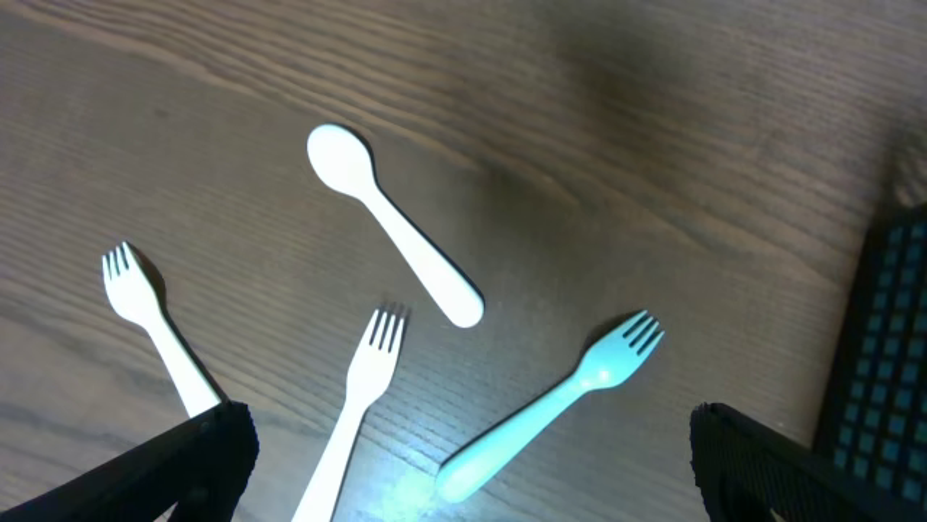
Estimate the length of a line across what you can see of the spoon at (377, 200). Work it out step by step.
True size ≈ 15.8 cm
Endpoints: (313, 129), (481, 313)
Size in the image = √((481 − 313)² + (313 − 129)²) = 249 px
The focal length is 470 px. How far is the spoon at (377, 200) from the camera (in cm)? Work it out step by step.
Distance = focal length × true size / size in the image = 470 × 15.8 / 249 = 29.8 cm
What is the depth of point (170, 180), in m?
0.31
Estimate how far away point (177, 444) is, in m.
0.07
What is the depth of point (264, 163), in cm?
30.4
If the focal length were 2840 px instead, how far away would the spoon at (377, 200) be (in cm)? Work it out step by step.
Distance = focal length × true size / size in the image = 2840 × 15.8 / 249 = 180.2 cm
